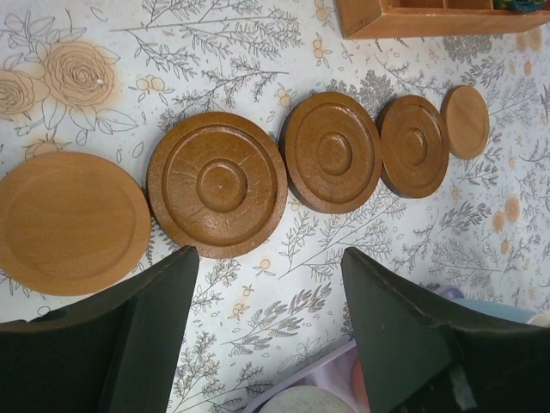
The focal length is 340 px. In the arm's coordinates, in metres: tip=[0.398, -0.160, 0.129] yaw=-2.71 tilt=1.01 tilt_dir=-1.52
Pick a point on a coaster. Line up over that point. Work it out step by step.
Coaster: pixel (75, 218)
Spot straight below the gripper: (197, 240)
Gap right in the picture ~ -0.077 m
Gap up in the picture ~ 0.015 m
Picture right, in the arm's axes = (cos(yaw), sin(yaw)) = (cos(-2.71), sin(-2.71)) = (-0.908, -0.418)
Picture up, in the arm's axes = (-sin(yaw), cos(yaw)) = (0.418, -0.908)
Move = gap right * picture right + gap up * picture up = -0.077 * (-0.908, -0.418) + 0.015 * (0.418, -0.908) = (0.076, 0.019) m
Target = tip + move = (0.398, -0.160) + (0.076, 0.019) = (0.474, -0.141) m
Length of the move = sqrt(0.076**2 + 0.019**2) = 0.078 m
Lined up already (within 0.02 m)? 0.078 >= 0.02, so no
